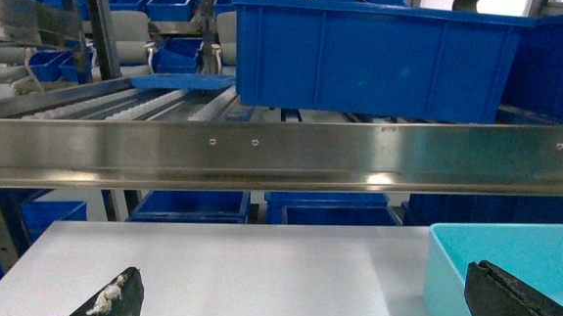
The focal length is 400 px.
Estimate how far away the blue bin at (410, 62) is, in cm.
65.1
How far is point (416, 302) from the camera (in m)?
0.477
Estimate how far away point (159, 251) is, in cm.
57.8
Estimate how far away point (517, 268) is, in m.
0.473
